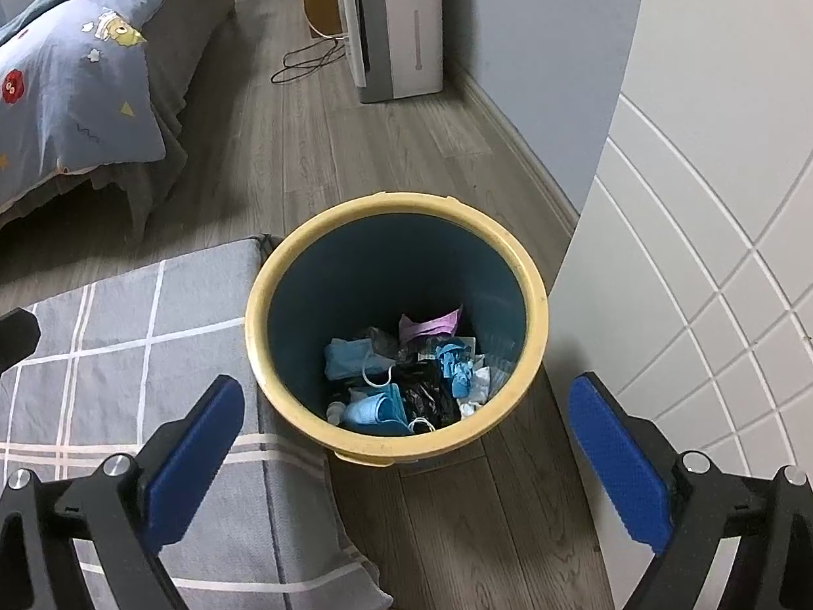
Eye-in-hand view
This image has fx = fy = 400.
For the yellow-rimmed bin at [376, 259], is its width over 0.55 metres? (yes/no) No.
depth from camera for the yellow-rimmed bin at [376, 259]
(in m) About 0.447 metres from the camera.
